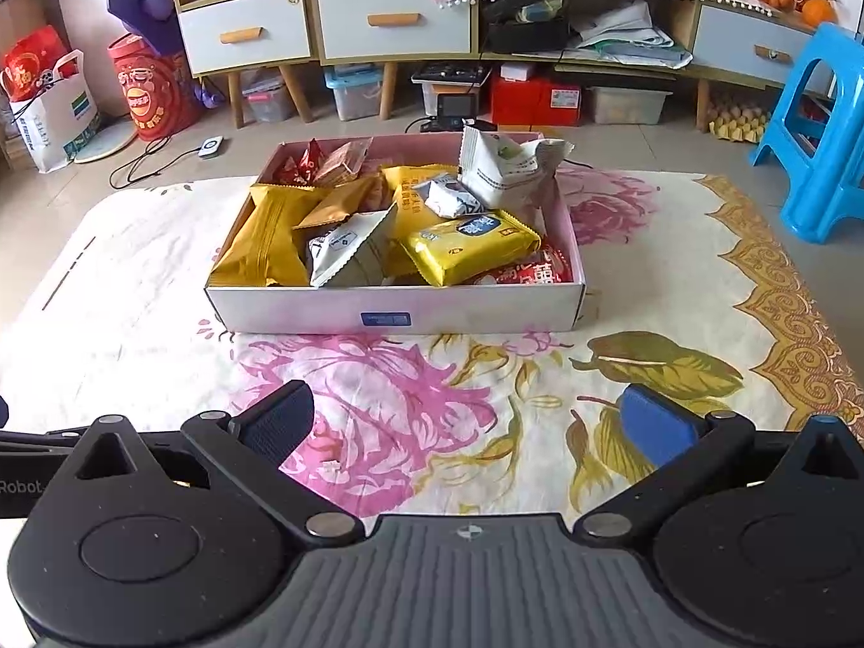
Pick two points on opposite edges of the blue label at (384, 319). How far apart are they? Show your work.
Physical size ≈ 3.2 cm
Opposite edges: (362, 319), (411, 319)
Size in the image = 411 - 362 = 49 px
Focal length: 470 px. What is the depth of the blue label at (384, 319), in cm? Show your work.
Distance from the camera = focal length * physical size / size in the image = 470 * 3.2 / 49 = 30.7 cm
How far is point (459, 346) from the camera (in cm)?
31.1
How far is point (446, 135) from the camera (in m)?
0.426
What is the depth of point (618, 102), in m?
1.159
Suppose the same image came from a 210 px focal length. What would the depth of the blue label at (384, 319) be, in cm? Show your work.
Distance from the camera = focal length * physical size / size in the image = 210 * 3.2 / 49 = 13.7 cm
